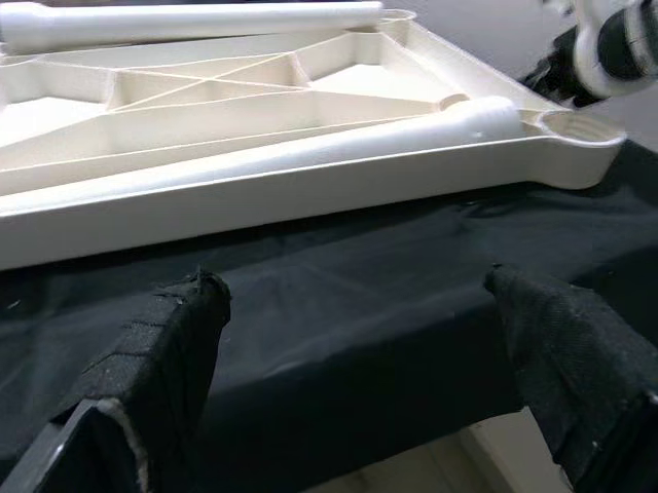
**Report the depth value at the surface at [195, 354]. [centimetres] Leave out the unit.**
8.1

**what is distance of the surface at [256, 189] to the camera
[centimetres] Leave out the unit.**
24.0

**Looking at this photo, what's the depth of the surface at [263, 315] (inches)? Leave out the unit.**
8.0

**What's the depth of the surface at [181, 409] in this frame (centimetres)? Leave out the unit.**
7.4

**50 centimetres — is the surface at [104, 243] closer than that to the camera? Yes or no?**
yes

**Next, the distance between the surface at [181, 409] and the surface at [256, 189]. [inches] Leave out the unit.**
7.0

